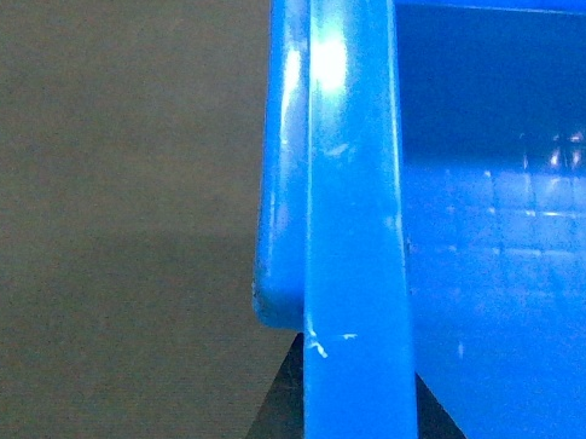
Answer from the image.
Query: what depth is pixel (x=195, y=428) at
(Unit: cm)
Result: 32.3 cm
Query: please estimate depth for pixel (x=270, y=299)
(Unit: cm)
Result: 7.5 cm
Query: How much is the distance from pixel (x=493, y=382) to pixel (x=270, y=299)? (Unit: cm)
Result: 18.7 cm
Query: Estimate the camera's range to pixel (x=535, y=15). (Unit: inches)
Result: 10.2 in
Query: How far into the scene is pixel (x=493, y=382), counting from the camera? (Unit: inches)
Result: 8.8 in
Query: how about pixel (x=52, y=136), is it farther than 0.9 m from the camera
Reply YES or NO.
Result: NO
